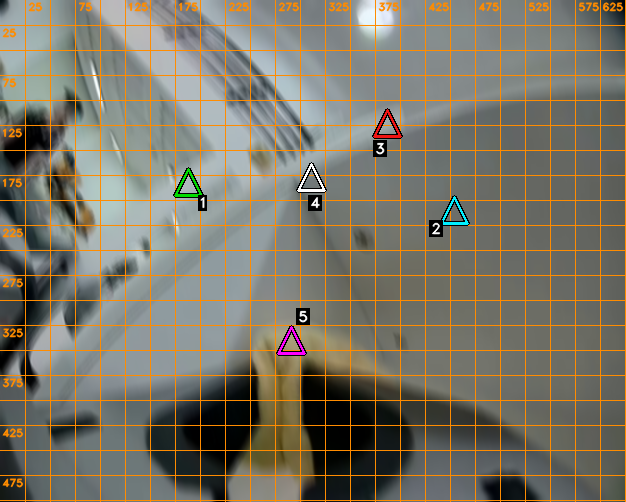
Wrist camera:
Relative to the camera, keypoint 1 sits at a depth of 130.5 cm.
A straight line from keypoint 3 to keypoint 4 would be 22.2 cm long.
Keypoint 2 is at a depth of 8.1 cm.
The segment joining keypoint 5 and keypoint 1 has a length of 168.0 cm.
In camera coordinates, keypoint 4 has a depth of 12.5 cm.
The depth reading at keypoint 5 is 8.0 cm.
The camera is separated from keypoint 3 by 25.5 cm.
